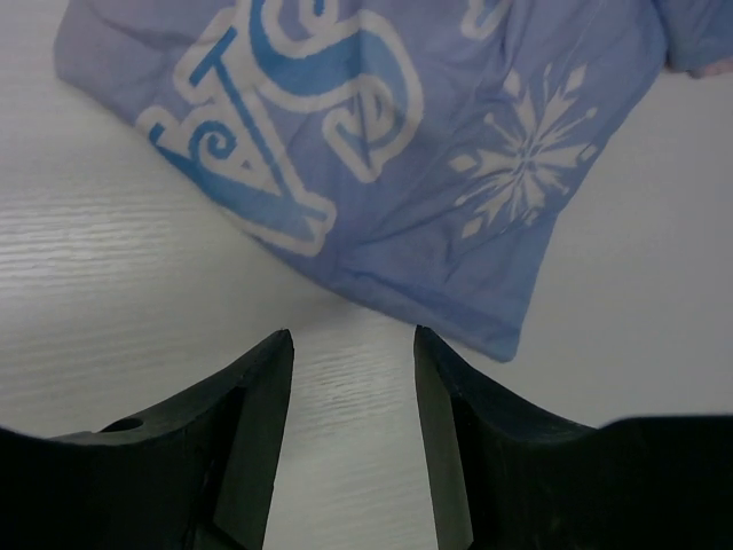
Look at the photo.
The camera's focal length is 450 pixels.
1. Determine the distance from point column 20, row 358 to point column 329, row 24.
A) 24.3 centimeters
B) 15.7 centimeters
B
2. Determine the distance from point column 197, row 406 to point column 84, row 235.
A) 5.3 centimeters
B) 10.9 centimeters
B
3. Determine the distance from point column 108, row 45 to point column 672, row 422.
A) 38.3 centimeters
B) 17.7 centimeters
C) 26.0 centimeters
B
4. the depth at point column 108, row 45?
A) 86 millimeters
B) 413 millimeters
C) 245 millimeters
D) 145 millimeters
D
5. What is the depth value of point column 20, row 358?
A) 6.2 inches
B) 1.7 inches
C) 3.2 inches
A
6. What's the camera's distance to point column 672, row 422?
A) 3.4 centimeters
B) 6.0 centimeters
A
